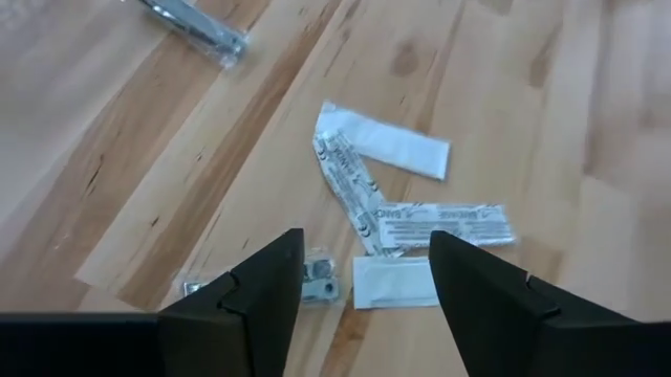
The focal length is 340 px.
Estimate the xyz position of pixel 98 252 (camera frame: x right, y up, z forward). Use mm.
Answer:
(-123, -31, 172)

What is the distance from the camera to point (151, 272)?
0.569 feet

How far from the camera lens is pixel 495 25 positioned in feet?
0.948

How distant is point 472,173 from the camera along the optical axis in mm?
233

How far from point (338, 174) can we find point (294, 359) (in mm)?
106

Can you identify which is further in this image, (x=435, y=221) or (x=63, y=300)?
(x=435, y=221)

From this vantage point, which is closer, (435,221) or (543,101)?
(435,221)

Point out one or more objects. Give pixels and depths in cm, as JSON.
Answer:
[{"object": "crinkled silvery packet", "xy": [315, 282], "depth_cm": 18.4}]

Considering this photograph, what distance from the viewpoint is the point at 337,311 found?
18.5cm

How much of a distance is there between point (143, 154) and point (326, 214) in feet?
0.364

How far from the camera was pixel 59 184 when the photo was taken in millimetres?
179

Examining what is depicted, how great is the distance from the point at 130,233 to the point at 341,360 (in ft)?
0.426

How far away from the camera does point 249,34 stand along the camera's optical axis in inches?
9.29

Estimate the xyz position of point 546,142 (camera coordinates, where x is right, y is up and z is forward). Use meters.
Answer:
(0.158, 0.037, 0.256)

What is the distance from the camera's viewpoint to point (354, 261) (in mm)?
194

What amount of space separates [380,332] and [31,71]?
0.822 feet

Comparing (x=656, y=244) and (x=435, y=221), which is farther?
(x=656, y=244)

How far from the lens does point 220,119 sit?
0.210 m
